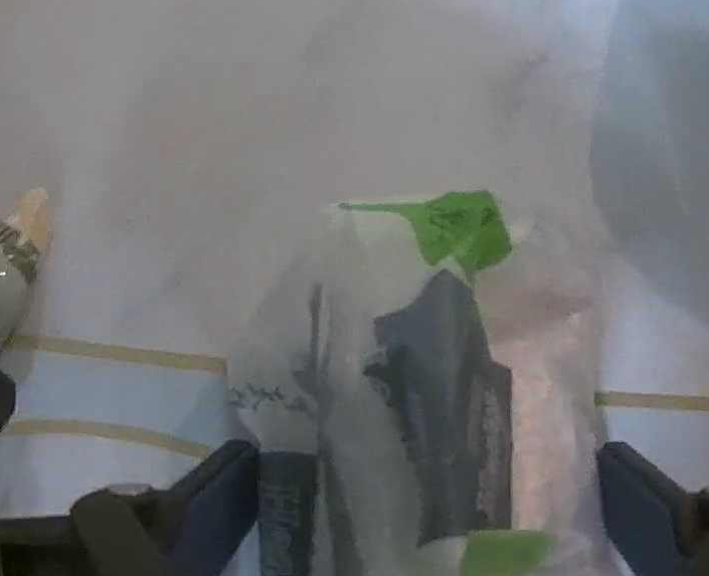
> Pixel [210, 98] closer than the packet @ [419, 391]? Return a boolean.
False
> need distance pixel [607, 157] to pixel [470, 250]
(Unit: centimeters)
10.4 centimeters or so.
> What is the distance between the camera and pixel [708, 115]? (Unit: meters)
I'd estimate 0.210 meters.
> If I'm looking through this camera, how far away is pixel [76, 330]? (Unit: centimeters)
Its depth is about 19.2 centimeters.
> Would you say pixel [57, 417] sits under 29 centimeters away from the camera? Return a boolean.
True
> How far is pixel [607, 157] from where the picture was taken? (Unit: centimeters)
I'd estimate 20.4 centimeters.
